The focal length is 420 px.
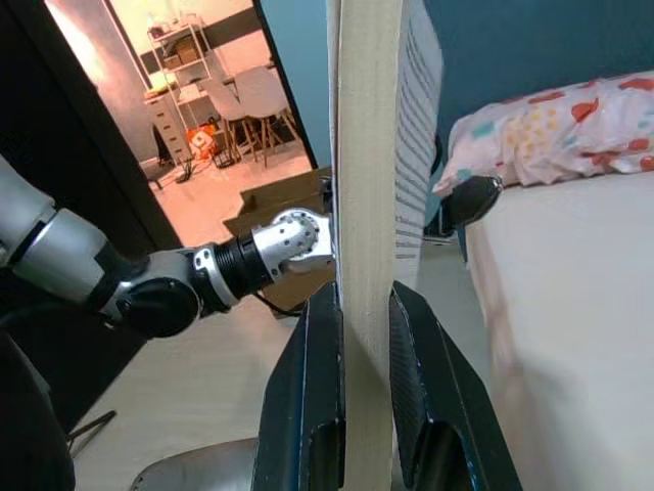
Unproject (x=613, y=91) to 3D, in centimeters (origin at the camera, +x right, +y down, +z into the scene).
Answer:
(55.7, -28.8, 80.7)

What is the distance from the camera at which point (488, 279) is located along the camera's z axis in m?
0.608

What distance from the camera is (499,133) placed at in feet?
2.840

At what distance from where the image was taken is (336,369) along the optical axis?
73 mm

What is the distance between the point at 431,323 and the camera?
85 mm

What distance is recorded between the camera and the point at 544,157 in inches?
32.22

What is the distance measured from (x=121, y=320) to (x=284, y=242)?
0.501 feet

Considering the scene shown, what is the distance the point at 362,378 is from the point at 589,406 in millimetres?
362

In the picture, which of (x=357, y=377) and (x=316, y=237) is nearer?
(x=357, y=377)

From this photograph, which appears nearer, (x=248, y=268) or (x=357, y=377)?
(x=357, y=377)

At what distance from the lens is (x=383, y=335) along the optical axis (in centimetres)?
9.7

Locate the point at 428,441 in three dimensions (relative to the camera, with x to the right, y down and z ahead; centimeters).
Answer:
(1.6, 3.3, 6.7)

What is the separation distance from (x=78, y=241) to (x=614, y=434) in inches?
17.90

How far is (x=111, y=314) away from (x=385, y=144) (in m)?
0.324

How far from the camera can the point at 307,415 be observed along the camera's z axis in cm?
6.6

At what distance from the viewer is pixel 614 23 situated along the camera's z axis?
0.922m

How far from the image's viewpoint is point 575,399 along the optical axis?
370 millimetres

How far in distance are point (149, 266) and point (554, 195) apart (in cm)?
70.9

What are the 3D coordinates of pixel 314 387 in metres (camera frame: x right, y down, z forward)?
(-0.002, 0.025, 0.070)

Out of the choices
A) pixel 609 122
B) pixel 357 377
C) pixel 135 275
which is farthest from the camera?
pixel 609 122

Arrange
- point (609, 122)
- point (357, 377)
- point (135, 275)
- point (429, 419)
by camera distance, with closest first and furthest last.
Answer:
point (429, 419)
point (357, 377)
point (135, 275)
point (609, 122)

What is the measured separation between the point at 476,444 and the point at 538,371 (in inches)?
16.03
